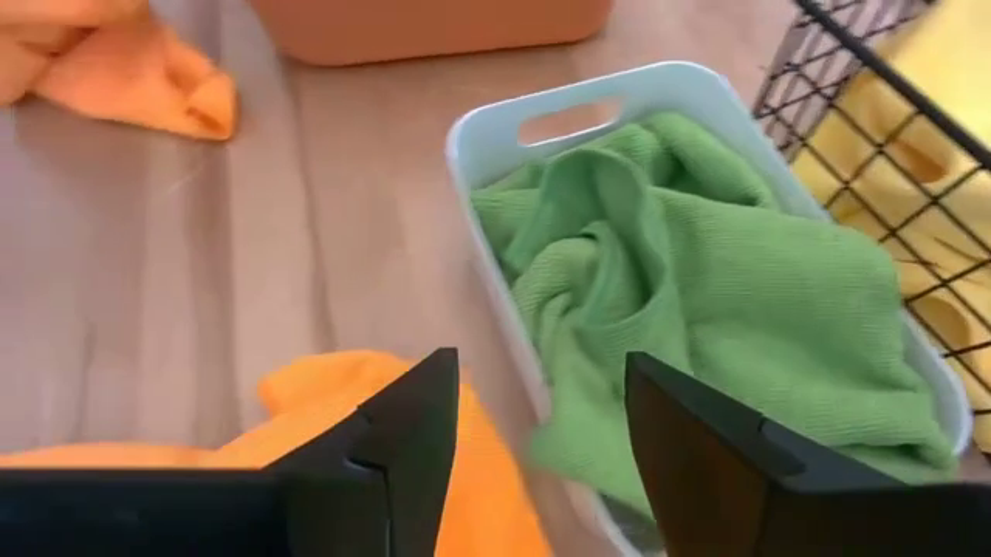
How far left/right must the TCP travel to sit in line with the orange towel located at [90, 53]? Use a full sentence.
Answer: The lateral shift required before the jaws line up with the orange towel located at [90, 53] is 25.7 cm left.
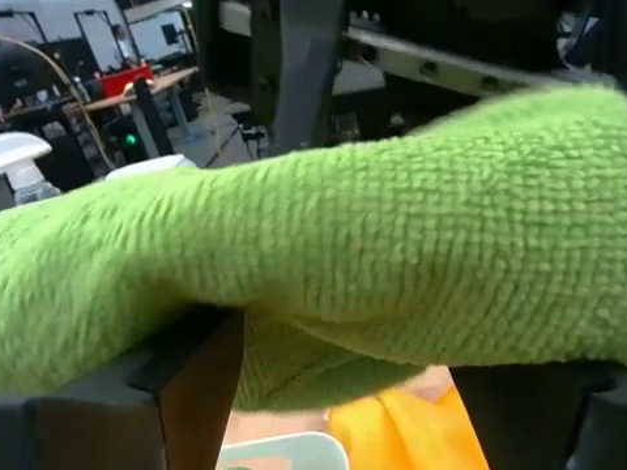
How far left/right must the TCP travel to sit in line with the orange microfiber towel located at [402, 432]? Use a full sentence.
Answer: The lateral shift required before the jaws line up with the orange microfiber towel located at [402, 432] is 6.1 cm right.
